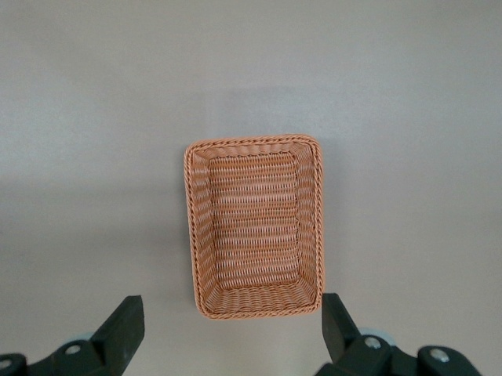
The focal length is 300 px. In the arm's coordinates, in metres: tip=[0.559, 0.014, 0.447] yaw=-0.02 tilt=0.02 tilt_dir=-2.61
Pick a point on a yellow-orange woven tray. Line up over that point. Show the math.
Yellow-orange woven tray: at (253, 187)
Going straight down, the gripper lands at: (248, 191)
Error right in the image ≈ 0.010 m
Error up in the image ≈ 0.007 m
Image right, in the arm's axes = (cos(yaw), sin(yaw)) = (cos(-0.02), sin(-0.02)) = (1.000, -0.020)
Image up, in the arm's axes = (-sin(yaw), cos(yaw)) = (0.020, 1.000)
Move = error right · image right + error up · image up = 0.010 · (1.000, -0.020) + 0.007 · (0.020, 1.000) = (0.010, 0.007) m
Target = tip + move = (0.559, 0.014) + (0.010, 0.007) = (0.569, 0.021) m
Distance to move = √(0.010² + 0.007²) = 0.012 m
Already lined up (within 0.02 m)? 0.012 < 0.02, so yes
